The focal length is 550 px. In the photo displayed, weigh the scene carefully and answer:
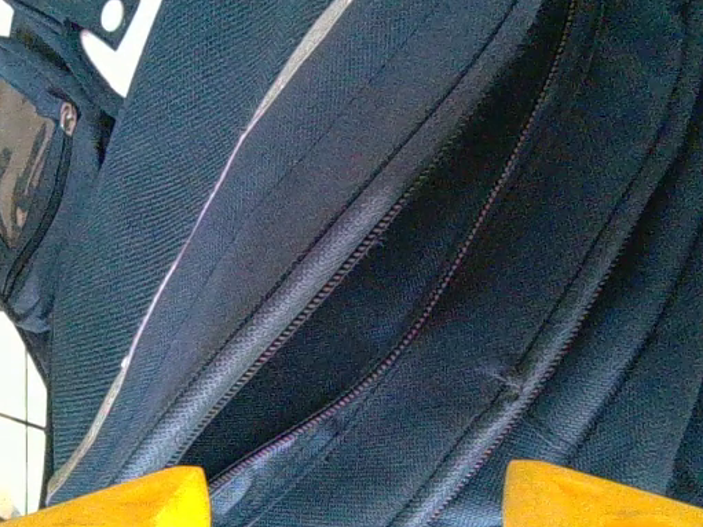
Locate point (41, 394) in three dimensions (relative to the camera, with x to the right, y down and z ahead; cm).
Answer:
(-26.6, 11.2, 45.2)

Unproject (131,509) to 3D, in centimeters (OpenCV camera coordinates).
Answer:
(-3.0, 3.3, 7.1)

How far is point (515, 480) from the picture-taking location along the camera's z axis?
3.32 inches

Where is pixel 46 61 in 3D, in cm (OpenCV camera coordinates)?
(-15.8, -10.4, 28.1)

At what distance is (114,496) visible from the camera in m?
0.07

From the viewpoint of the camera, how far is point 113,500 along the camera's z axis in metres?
0.07

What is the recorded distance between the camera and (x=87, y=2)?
0.825 feet

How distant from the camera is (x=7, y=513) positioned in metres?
0.48

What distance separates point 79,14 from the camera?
0.833 feet

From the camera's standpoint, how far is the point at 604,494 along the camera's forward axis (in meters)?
0.07

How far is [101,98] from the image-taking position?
25.0 cm

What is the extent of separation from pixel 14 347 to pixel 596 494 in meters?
0.54

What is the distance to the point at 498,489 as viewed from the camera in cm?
13.3
